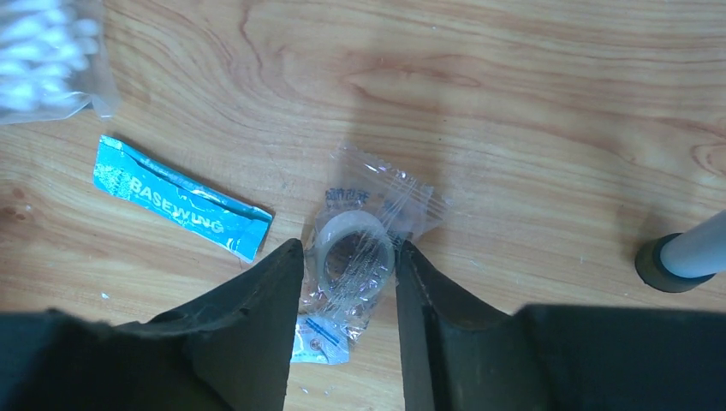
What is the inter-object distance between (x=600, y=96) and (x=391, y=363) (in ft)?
0.453

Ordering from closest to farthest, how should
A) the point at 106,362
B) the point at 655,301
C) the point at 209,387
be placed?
the point at 106,362, the point at 209,387, the point at 655,301

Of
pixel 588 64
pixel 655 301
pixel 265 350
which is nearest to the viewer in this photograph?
pixel 265 350

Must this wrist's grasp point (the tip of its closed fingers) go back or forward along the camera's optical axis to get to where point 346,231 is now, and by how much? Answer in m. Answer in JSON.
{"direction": "back", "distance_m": 0.018}

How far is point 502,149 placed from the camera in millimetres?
136

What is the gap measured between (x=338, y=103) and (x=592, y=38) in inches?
3.53

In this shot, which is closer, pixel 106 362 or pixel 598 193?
pixel 106 362

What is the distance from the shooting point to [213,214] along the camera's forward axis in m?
0.151

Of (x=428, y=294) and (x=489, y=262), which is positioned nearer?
(x=428, y=294)

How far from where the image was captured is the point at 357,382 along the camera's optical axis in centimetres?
17.5

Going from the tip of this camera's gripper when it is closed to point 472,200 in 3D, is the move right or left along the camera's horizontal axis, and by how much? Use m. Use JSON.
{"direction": "right", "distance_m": 0.050}

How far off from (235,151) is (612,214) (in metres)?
0.149

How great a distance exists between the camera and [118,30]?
13.7 cm

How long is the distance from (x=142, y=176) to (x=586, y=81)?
17.2 centimetres

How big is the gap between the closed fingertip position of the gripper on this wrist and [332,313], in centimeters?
2.9

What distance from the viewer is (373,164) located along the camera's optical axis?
14.3 centimetres

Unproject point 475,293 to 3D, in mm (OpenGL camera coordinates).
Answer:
(49, -38, -155)

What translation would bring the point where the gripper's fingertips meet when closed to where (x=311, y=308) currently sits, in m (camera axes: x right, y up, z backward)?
(-0.015, -0.027, -0.008)

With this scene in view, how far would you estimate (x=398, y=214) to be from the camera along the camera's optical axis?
14.3 centimetres

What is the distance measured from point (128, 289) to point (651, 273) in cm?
21.7

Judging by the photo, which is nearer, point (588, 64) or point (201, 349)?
point (201, 349)

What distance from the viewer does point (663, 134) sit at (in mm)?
129

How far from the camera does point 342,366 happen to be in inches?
6.80

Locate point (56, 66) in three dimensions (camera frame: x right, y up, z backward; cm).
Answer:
(-10.6, 4.8, -12.7)

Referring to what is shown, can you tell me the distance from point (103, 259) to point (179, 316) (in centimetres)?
12.6

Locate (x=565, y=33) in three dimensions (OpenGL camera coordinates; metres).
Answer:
(0.070, 0.057, -0.123)

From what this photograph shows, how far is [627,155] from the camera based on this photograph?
5.21 inches
